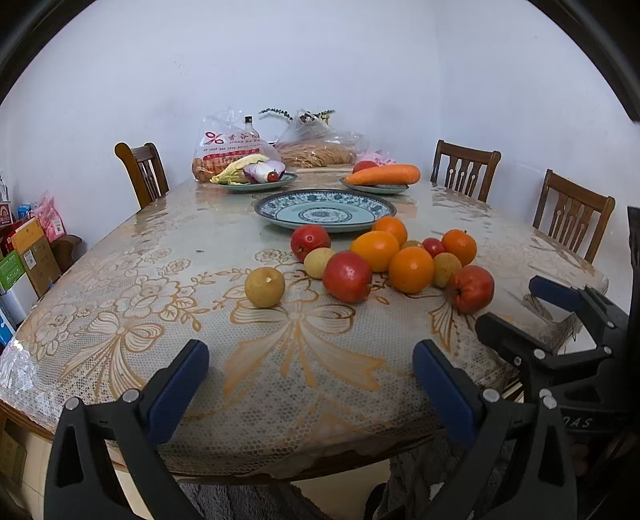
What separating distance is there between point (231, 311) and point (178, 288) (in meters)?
0.06

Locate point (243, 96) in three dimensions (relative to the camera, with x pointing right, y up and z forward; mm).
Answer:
(-346, 927, 1002)

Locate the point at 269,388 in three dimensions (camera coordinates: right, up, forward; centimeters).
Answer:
(-1.8, -5.2, 10.1)

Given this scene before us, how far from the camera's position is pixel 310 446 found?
7.7 cm

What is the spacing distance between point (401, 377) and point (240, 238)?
8.14 inches

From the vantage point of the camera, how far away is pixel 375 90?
1.12 m

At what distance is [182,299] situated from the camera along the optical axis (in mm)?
157

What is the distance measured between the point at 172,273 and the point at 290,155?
704mm

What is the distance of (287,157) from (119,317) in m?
0.76

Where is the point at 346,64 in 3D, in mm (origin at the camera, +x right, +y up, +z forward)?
(212, 1200, 1010)

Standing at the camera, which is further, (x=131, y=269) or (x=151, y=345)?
(x=131, y=269)

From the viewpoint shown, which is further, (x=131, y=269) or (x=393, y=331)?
(x=131, y=269)

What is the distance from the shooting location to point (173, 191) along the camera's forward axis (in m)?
0.56

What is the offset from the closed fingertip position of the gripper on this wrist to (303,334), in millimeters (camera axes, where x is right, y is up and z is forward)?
(-3, 1, 1)

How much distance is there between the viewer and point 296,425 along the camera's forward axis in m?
0.09

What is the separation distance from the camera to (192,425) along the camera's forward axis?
8.1cm

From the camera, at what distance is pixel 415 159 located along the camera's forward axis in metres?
1.41

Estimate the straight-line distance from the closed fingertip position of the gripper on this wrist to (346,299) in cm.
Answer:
3.4

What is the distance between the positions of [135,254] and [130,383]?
186 mm

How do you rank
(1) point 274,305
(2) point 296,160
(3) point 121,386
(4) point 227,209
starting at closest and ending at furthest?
(3) point 121,386
(1) point 274,305
(4) point 227,209
(2) point 296,160

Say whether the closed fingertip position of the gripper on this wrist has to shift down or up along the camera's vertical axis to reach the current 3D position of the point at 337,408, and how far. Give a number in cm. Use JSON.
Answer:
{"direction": "down", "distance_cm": 2.2}

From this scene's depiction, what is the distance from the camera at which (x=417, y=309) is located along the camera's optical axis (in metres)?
0.15

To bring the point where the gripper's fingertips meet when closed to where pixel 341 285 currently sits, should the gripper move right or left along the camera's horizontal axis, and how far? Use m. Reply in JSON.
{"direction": "right", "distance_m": 0.019}

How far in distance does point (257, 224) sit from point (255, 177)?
0.666 feet

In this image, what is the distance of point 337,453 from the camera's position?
0.257 feet

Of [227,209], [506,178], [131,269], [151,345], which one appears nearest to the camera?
[151,345]

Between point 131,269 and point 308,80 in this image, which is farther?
point 308,80
